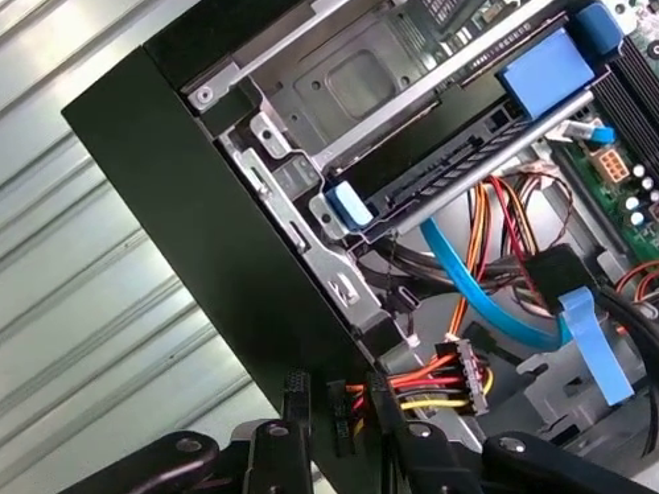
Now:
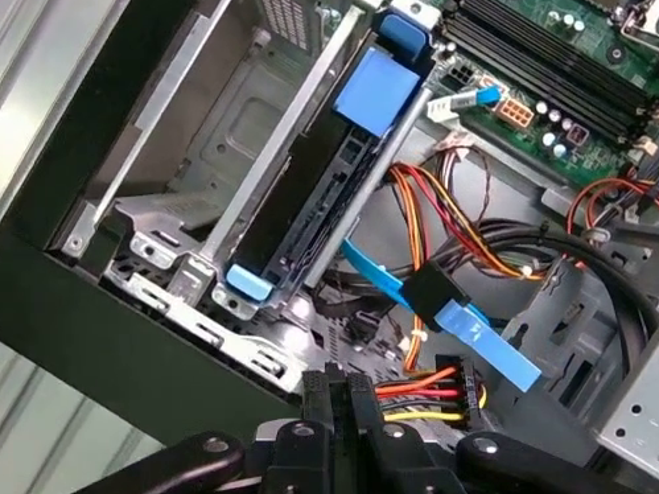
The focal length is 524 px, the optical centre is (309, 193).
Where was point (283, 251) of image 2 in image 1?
[391, 189]
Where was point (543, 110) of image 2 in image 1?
[639, 173]
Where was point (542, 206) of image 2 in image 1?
[594, 265]
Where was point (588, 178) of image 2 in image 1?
[650, 256]
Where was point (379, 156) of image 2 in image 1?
[517, 138]
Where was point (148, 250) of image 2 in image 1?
[266, 134]
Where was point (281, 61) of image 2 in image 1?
[407, 26]
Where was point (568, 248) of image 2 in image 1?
[618, 310]
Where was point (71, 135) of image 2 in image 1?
out of view
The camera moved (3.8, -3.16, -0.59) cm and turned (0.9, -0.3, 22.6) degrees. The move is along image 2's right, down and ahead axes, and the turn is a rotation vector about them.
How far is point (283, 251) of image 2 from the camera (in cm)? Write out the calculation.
Same point in image 1: (391, 189)
Lens distortion: small
Without the rotation = (391, 189) rotated by (-0.9, 0.3, -22.6) degrees = (387, 165)
Shift in x = 387 − 283 = 104 px
Pixels from centre = 387 − 309 = 78 px
Depth = (focal length × move right − pixels from centre × move ahead) / shift = (524 × 3.8 − 78 × (-0.59)) / 104 = (1991.2 − (-46.02)) / 104 = 2037.22 / 104 = 19.6 cm
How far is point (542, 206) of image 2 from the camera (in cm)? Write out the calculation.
Same point in image 1: (594, 265)
Lens distortion: small
Without the rotation = (594, 265) rotated by (-0.9, 0.3, -22.6) degrees = (605, 157)
Shift in x = 605 − 542 = 63 px
Pixels from centre = 605 − 309 = 296 px
Depth = (focal length × move right − pixels from centre × move ahead) / shift = (524 × 3.8 − 296 × (-0.59)) / 63 = (1991.2 − (-174.64)) / 63 = 2165.84 / 63 = 34.4 cm
